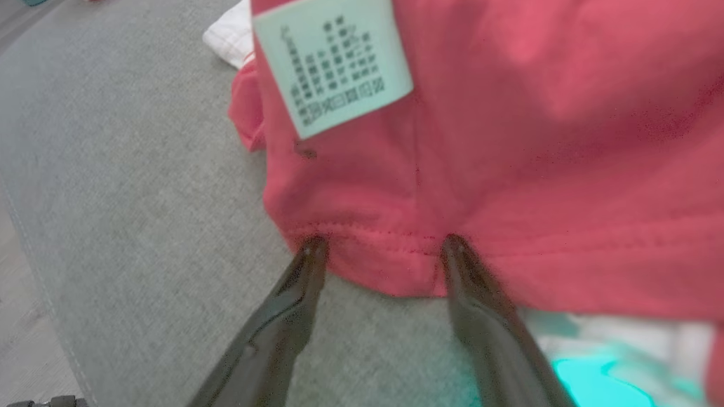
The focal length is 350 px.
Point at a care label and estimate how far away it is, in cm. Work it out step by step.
Pixel: (334, 51)
Edge pixels: (275, 80), (397, 30)
Size in the image = √((397 − 275)² + (80 − 30)²) = 132 px
True size ≈ 2.9 cm
Distance = focal length × true size ÷ size in the image = 350 × 2.9 ÷ 132 = 7.7 cm
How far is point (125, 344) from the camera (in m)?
0.132
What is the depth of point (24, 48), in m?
0.293
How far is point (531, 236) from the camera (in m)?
0.089
